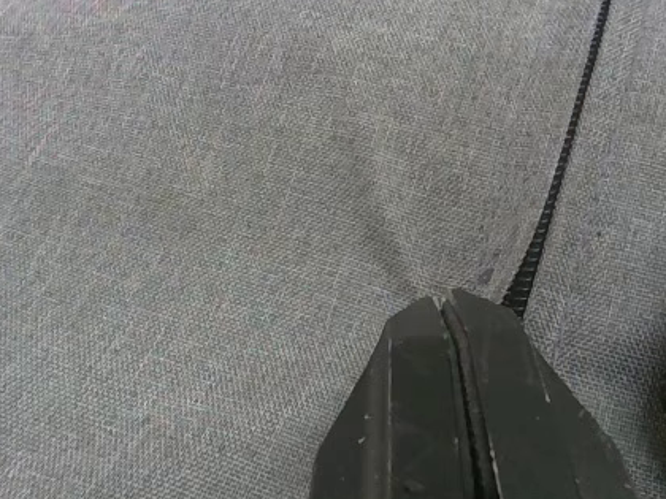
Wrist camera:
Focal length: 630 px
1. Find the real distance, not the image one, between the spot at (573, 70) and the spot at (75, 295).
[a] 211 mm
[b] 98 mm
[b]
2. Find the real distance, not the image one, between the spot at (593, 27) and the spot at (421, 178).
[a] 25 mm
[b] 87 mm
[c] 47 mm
[c]
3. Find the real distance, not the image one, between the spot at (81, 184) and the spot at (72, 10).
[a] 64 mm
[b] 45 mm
[b]
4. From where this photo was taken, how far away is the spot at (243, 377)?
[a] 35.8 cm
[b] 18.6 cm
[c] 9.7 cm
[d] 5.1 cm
[c]
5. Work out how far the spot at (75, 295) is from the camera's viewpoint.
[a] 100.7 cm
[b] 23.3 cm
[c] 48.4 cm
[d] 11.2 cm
[d]
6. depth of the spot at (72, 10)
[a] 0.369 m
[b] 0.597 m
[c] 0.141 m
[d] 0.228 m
[c]
